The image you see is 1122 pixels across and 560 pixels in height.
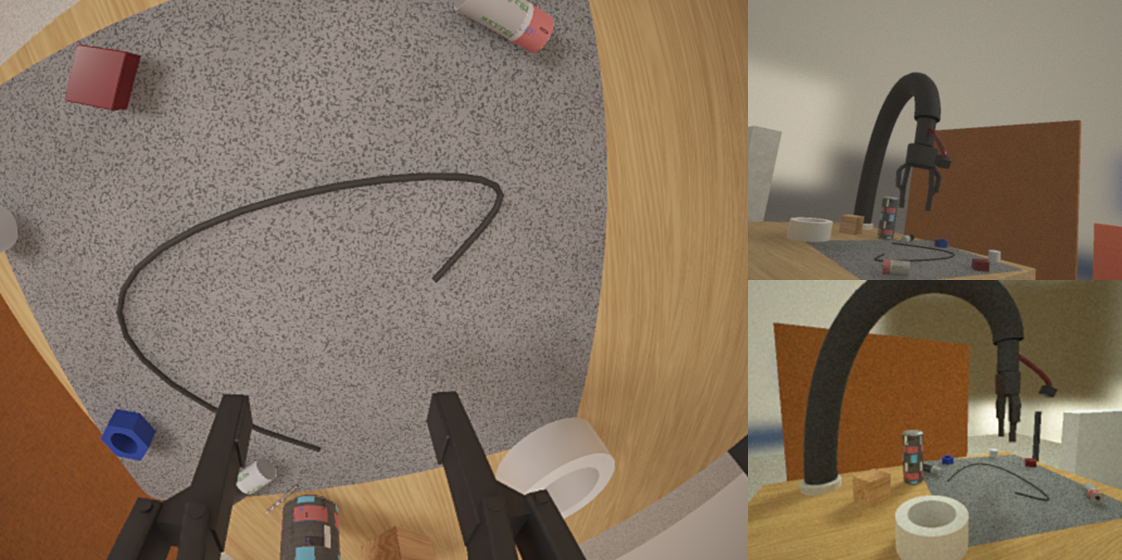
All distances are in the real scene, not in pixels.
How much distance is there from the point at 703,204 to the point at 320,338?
1.114 ft

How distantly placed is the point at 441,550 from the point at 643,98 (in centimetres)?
50.4

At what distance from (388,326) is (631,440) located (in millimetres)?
350

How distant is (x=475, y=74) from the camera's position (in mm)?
204

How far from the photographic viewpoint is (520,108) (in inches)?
8.49

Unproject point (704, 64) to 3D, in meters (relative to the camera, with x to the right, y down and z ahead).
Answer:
(0.274, -0.168, 0.214)

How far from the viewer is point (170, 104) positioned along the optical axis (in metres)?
0.185

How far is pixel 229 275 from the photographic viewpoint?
232mm

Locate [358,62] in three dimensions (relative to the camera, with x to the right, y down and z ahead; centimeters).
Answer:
(-0.5, -11.7, 19.3)

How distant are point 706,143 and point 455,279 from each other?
25.3 centimetres

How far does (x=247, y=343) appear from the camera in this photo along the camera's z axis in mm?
254

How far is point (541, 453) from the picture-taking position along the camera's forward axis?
1.018 feet

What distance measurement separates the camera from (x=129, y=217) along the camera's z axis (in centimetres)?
20.7

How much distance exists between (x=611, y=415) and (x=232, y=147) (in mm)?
412

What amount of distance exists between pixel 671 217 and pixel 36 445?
827 millimetres

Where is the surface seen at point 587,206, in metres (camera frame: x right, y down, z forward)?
(0.149, -0.050, 0.248)

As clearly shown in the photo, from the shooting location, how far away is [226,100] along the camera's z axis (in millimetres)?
190

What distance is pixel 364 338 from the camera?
10.39 inches
